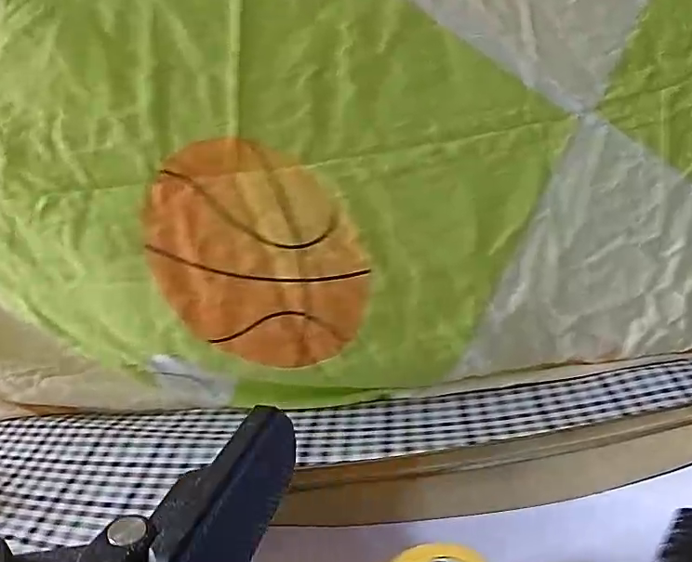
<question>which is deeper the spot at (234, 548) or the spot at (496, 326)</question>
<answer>the spot at (496, 326)</answer>
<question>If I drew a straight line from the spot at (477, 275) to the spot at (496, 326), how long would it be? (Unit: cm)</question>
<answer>approximately 4.1 centimetres</answer>
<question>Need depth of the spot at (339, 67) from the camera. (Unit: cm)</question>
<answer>approximately 36.0 centimetres</answer>
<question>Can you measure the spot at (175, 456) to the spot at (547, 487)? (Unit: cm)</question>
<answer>approximately 25.1 centimetres</answer>
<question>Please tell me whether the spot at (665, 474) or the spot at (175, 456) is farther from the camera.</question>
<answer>the spot at (175, 456)</answer>
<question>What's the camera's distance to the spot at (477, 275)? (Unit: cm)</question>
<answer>approximately 39.2 centimetres</answer>
